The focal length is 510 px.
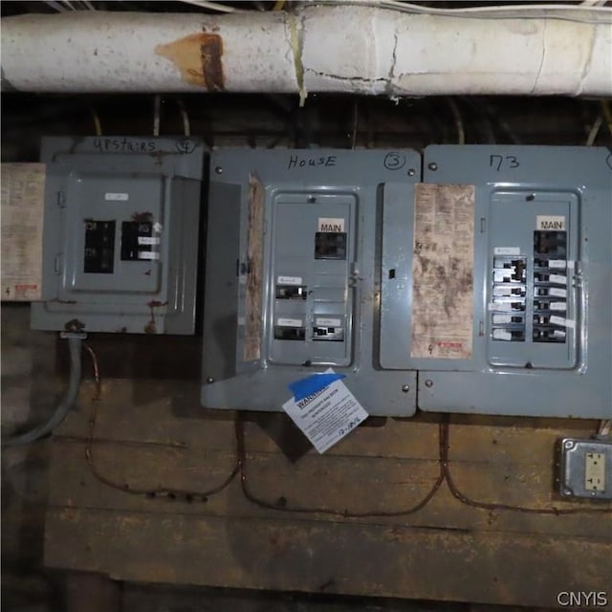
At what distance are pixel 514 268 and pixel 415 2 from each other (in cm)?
63

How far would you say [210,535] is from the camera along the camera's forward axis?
1334mm

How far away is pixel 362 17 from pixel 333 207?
39cm

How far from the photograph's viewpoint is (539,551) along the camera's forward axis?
1271 mm

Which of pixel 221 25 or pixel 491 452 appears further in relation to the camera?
pixel 491 452

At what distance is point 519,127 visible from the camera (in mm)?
1355

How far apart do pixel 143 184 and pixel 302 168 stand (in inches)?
14.7

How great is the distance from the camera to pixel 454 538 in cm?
129

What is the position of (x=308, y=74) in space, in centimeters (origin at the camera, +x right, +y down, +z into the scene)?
(1, -49, 107)

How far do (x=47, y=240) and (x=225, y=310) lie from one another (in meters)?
0.46

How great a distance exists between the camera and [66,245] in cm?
119

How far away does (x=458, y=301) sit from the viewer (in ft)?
3.69

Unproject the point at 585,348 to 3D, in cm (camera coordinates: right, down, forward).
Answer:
(61, 9, 111)

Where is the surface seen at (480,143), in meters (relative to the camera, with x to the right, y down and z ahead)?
(0.46, -0.43, 1.34)

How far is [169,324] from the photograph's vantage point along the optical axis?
1.19 metres

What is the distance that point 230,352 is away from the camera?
1155mm

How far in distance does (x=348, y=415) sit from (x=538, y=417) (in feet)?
1.65

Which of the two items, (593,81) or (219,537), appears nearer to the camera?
(593,81)

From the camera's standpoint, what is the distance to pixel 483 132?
1338 millimetres

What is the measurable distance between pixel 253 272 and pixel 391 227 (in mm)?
324

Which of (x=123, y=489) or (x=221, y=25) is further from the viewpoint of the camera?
(x=123, y=489)
